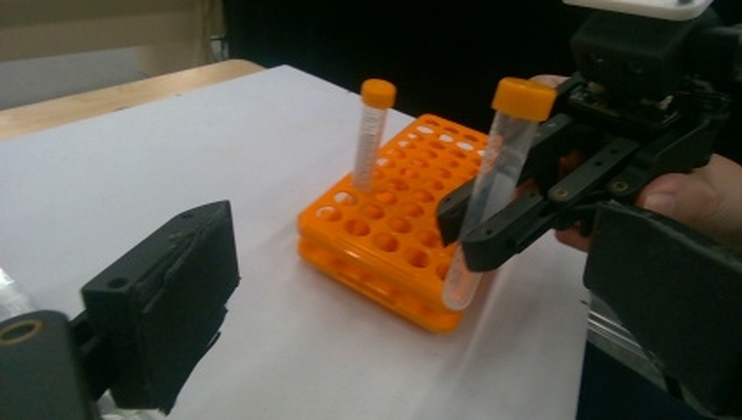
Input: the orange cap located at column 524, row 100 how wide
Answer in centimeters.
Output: Approximately 1.3 cm.
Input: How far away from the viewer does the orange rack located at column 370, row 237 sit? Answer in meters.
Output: The depth is 0.251 m.
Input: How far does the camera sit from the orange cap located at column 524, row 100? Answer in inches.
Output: The camera is 5.3 in from the orange cap located at column 524, row 100.
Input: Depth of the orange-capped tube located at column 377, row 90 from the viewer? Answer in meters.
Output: Approximately 0.239 m.
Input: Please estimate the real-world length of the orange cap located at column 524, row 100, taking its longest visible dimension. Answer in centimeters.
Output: It's about 1.9 cm long.
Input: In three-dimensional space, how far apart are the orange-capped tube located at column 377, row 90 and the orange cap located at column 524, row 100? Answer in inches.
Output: My estimate is 4.8 in.
